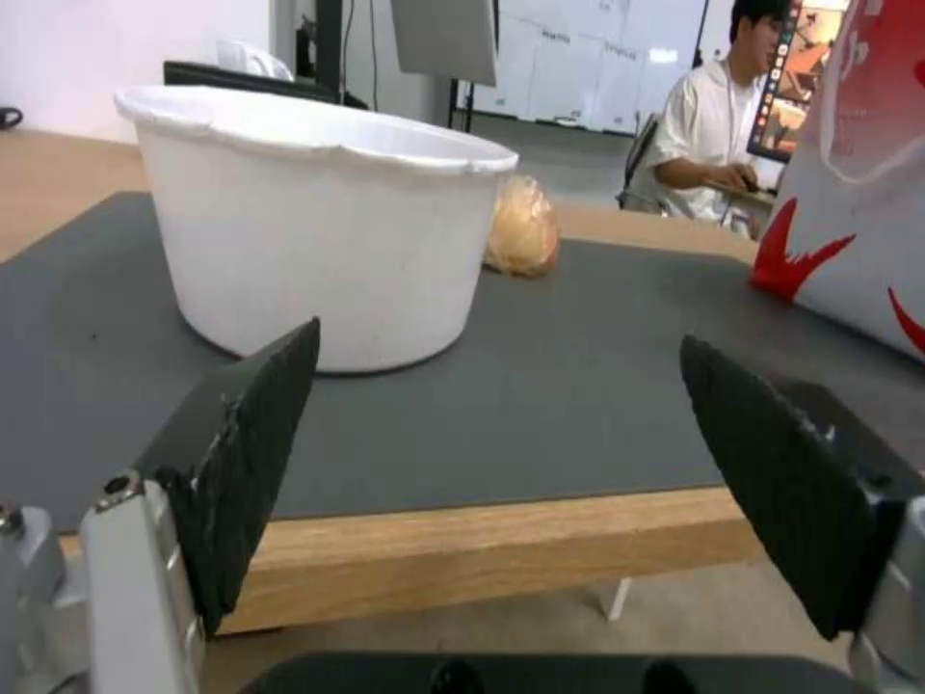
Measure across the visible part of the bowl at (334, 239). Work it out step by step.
Physical size ≈ 19.1 cm
Edges: (154, 206), (480, 266)
Apparent size = √((480 - 154)² + (266 - 206)²) = 331 px
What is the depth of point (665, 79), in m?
3.116
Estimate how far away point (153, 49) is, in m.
0.680
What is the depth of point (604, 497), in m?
0.248
